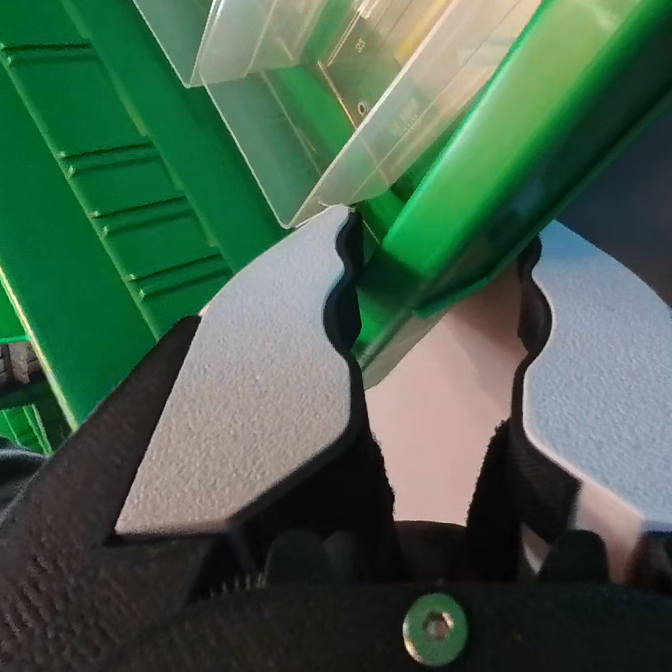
Question: What's the depth of the point at (411, 120) in this frame in inches?
Answer: The estimated depth of the point at (411, 120) from the camera is 5.0 in.

Question: How much distance separates the camera from the point at (199, 139) in inches?
Answer: The point at (199, 139) is at a depth of 7.6 in.

Question: Looking at this photo, what's the depth of the point at (608, 30) in inches?
Answer: The distance from the camera to the point at (608, 30) is 2.3 in.

Question: Which would the camera see as farther away: the point at (274, 159) or the point at (329, 481)?
Answer: From the camera's viewpoint, the farther of the point at (274, 159) and the point at (329, 481) is the point at (274, 159).

Question: The point at (244, 491) vs the point at (358, 228): is the first one nearer the camera?
Answer: yes

